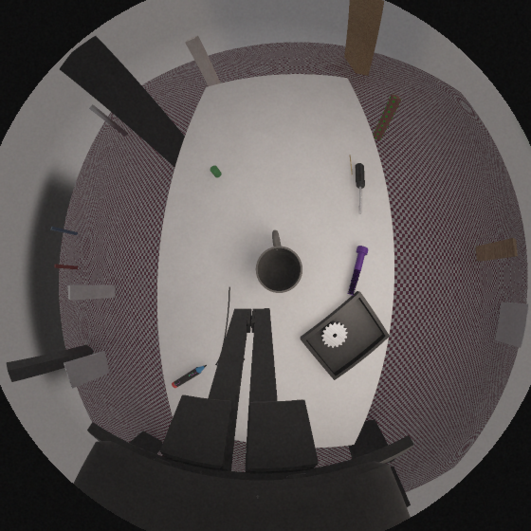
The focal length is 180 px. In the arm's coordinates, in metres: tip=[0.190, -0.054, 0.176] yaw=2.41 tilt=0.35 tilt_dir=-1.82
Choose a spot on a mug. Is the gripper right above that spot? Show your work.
Mug: at (279, 267)
Spot straight below the gripper: (276, 292)
Error right in the image ≈ 0.007 m
Error up in the image ≈ 0.051 m
Image right, in the arm's axes = (cos(yaw), sin(yaw)) = (cos(2.41), sin(2.41)) = (-0.744, 0.668)
Image up, in the arm's axes = (-sin(yaw), cos(yaw)) = (-0.668, -0.744)
Move = error right × image right + error up × image up = 0.007 × (-0.744, 0.668) + 0.051 × (-0.668, -0.744) = (-0.039, -0.033) m
Target = tip + move = (0.190, -0.054) + (-0.039, -0.033) = (0.151, -0.087) m
Distance to move = √((-0.039)² + (-0.033)²) = 0.051 m
Lined up (within 0.02 m)? 0.051 ≥ 0.02, so no
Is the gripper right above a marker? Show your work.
Marker: at (188, 376)
Spot straight below the gripper: (276, 292)
Error right in the image ≈ -0.218 m
Error up in the image ≈ -0.218 m
Image right, in the arm's axes = (cos(yaw), sin(yaw)) = (cos(2.41), sin(2.41)) = (-0.744, 0.668)
Image up, in the arm's axes = (-sin(yaw), cos(yaw)) = (-0.668, -0.744)
Move = error right × image right + error up × image up = -0.218 × (-0.744, 0.668) + (-0.218) × (-0.668, -0.744) = (0.308, 0.017) m
Target = tip + move = (0.190, -0.054) + (0.308, 0.017) = (0.498, -0.037) m
Distance to move = √(0.308² + 0.017²) = 0.308 m
Lined up (within 0.02 m)? 0.308 ≥ 0.02, so no
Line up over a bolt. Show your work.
Bolt: at (357, 267)
Spot straight below the gripper: (276, 292)
Error right in the image ≈ 0.164 m
Error up in the image ≈ 0.045 m
Image right, in the arm's axes = (cos(yaw), sin(yaw)) = (cos(2.41), sin(2.41)) = (-0.744, 0.668)
Image up, in the arm's axes = (-sin(yaw), cos(yaw)) = (-0.668, -0.744)
Move = error right × image right + error up × image up = 0.164 × (-0.744, 0.668) + 0.045 × (-0.668, -0.744) = (-0.152, 0.076) m
Target = tip + move = (0.190, -0.054) + (-0.152, 0.076) = (0.038, 0.022) m
Distance to move = √((-0.152)² + 0.076²) = 0.170 m
Lined up before moving (within 0.02 m)? 0.170 ≥ 0.02, so no
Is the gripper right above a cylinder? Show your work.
Cylinder: at (215, 172)
Spot straight below the gripper: (276, 292)
Error right in the image ≈ -0.134 m
Error up in the image ≈ 0.279 m
Image right, in the arm's axes = (cos(yaw), sin(yaw)) = (cos(2.41), sin(2.41)) = (-0.744, 0.668)
Image up, in the arm's axes = (-sin(yaw), cos(yaw)) = (-0.668, -0.744)
Move = error right × image right + error up × image up = -0.134 × (-0.744, 0.668) + 0.279 × (-0.668, -0.744) = (-0.087, -0.297) m
Target = tip + move = (0.190, -0.054) + (-0.087, -0.297) = (0.103, -0.351) m
Distance to move = √((-0.087)² + (-0.297)²) = 0.309 m
Lined up (within 0.02 m)? 0.309 ≥ 0.02, so no
